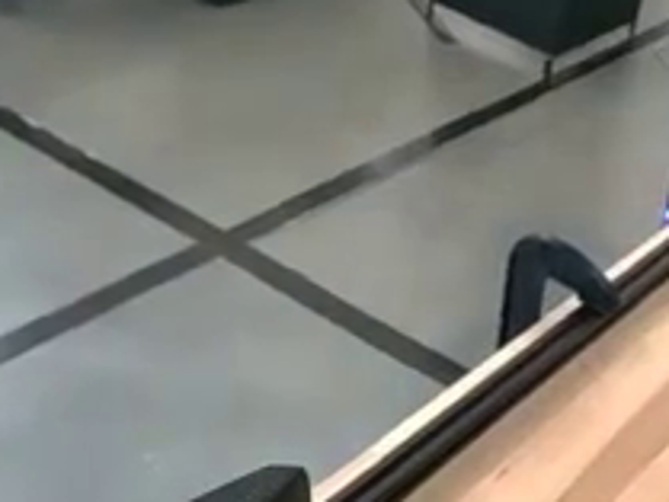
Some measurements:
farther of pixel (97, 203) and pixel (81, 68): pixel (81, 68)
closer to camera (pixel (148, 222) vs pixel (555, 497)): pixel (555, 497)
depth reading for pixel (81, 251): 2.39m
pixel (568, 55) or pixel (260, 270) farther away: pixel (568, 55)
